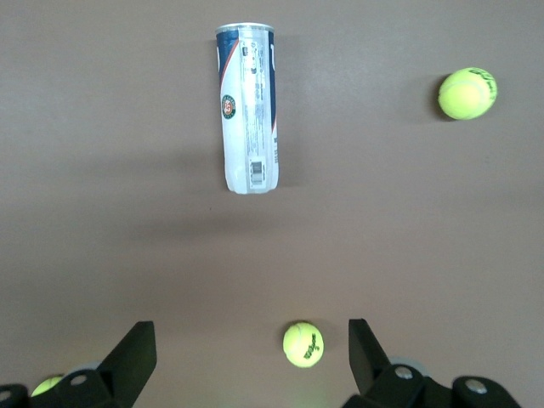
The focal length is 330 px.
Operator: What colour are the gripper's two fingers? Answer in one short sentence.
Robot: The gripper's fingers are black.
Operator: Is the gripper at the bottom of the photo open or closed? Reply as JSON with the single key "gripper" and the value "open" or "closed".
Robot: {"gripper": "open"}
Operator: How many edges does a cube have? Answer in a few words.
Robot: Twelve edges
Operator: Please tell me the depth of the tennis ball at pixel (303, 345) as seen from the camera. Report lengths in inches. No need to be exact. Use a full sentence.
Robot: The tennis ball at pixel (303, 345) is at a depth of 21 in.
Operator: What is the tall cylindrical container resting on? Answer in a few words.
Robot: A plain greyish surface
